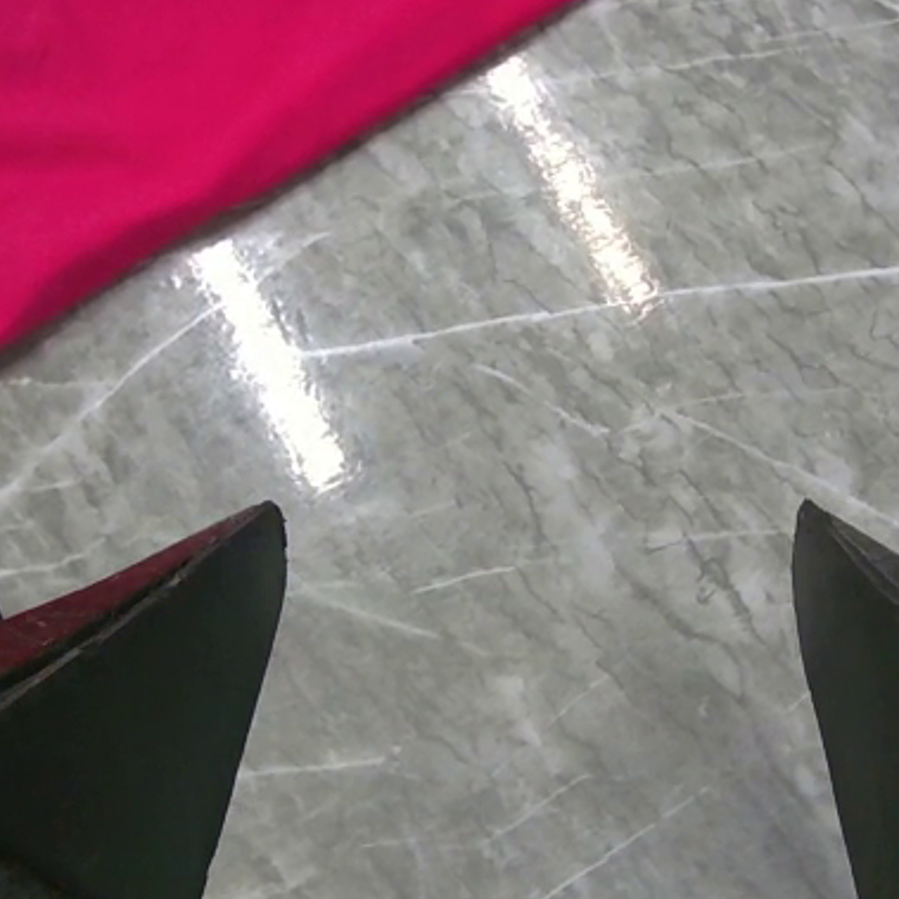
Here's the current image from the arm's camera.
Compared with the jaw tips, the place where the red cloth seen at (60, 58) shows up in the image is higher.
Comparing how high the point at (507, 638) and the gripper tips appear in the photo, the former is lower.
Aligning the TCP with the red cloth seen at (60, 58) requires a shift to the left.
